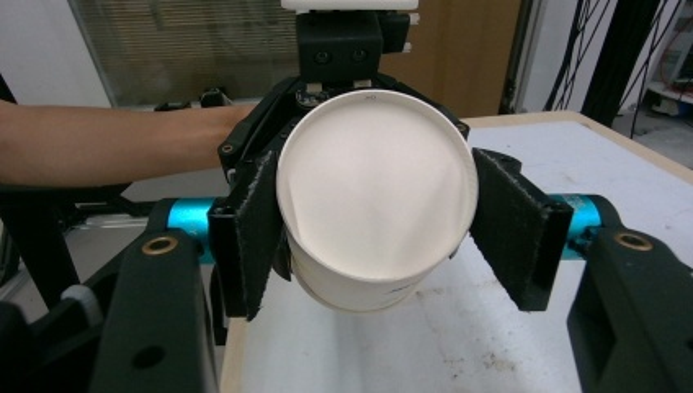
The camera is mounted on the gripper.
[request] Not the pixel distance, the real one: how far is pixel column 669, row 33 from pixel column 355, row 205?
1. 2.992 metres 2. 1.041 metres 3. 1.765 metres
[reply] 1
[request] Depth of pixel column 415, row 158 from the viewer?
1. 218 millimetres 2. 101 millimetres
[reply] 2
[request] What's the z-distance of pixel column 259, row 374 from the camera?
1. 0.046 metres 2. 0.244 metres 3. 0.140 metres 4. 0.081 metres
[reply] 2
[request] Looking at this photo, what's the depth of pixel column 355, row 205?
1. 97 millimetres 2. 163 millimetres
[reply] 1
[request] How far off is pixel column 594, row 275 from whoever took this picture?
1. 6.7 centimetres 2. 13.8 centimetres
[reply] 1
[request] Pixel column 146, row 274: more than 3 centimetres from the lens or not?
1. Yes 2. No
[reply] 1
